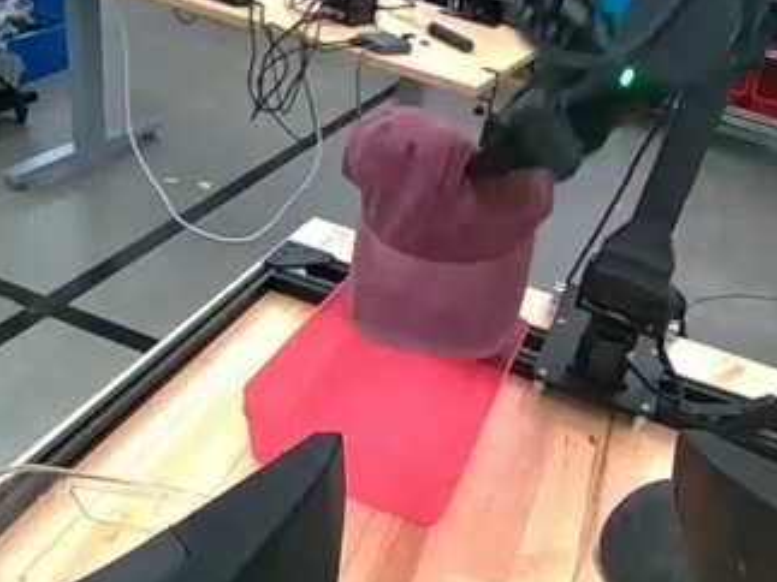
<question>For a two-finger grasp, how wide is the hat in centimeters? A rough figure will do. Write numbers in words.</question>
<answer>Fourteen centimetres</answer>
